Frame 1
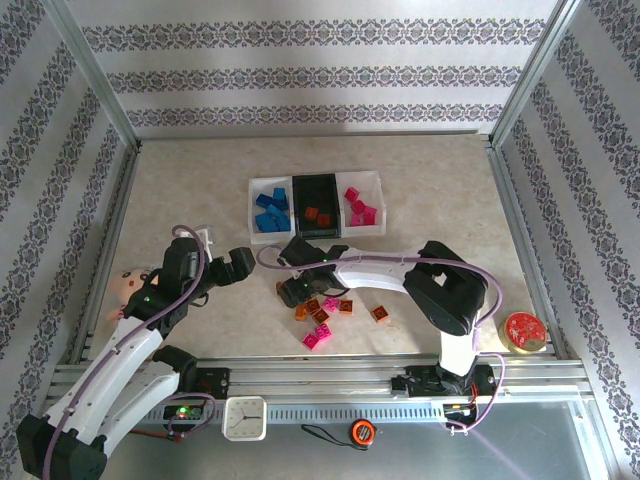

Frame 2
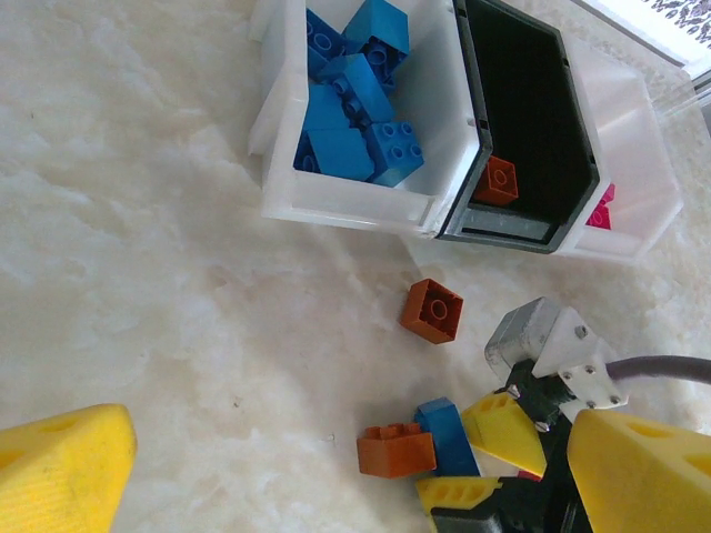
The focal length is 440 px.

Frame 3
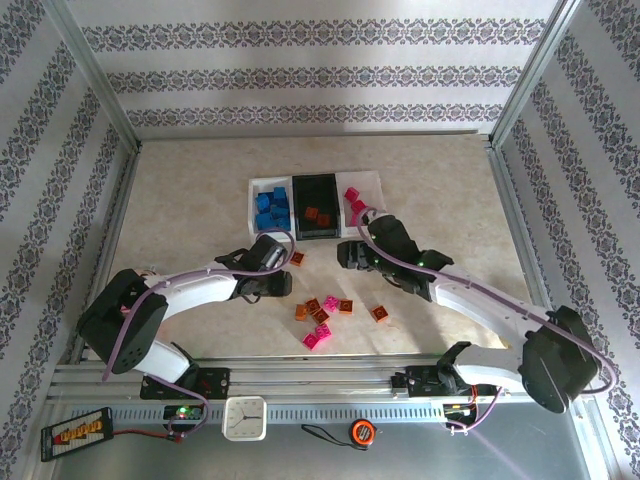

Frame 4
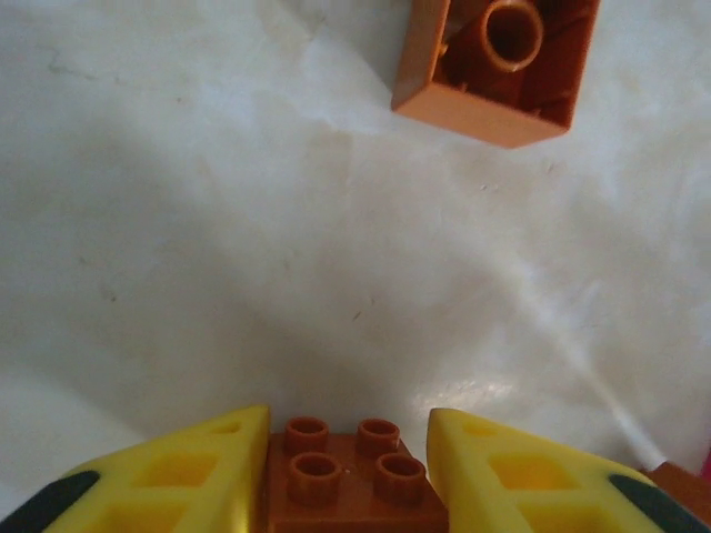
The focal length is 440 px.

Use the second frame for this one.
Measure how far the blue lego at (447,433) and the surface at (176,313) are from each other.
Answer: 166mm
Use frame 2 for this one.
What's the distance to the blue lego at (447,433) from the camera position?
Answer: 253mm
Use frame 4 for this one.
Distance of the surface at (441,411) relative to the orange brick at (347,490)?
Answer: 24mm
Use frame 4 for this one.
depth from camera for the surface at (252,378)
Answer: 98mm
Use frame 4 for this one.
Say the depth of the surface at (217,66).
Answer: 90mm
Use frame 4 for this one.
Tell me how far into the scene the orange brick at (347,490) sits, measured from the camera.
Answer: 78mm
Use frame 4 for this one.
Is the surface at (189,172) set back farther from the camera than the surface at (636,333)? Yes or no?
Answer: No
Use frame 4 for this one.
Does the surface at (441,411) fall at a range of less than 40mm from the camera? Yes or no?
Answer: No
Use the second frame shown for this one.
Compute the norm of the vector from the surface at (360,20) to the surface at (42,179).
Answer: 216mm
